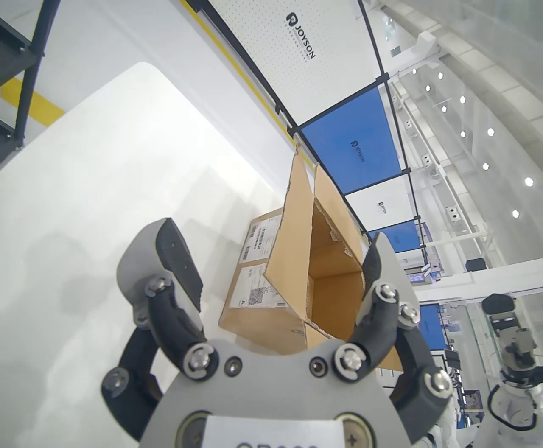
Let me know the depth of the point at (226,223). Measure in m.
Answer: Approx. 0.409 m.
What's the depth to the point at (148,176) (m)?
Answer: Approx. 0.301 m.
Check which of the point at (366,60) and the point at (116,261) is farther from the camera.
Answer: The point at (366,60).
